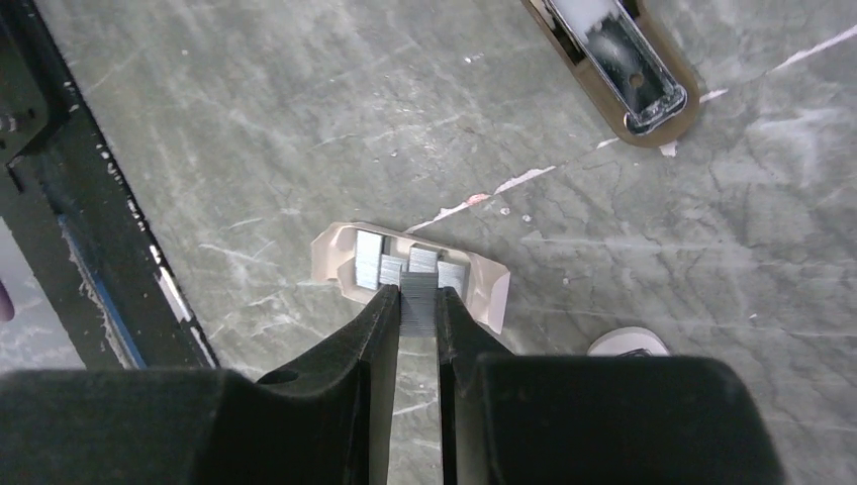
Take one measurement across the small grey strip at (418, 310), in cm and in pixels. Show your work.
Real size ≈ 2.2 cm
Edges: (418, 273), (418, 336)
Size in the image = 336 - 273 = 63 px
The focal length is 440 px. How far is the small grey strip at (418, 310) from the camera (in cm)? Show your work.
Depth = focal length · real size / size in the image = 440 · 2.2 / 63 = 15.4 cm
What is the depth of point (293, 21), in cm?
18.7
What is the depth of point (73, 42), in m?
0.238
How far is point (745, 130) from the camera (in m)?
0.139
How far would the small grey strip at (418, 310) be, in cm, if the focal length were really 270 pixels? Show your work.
Depth = focal length · real size / size in the image = 270 · 2.2 / 63 = 9.4 cm
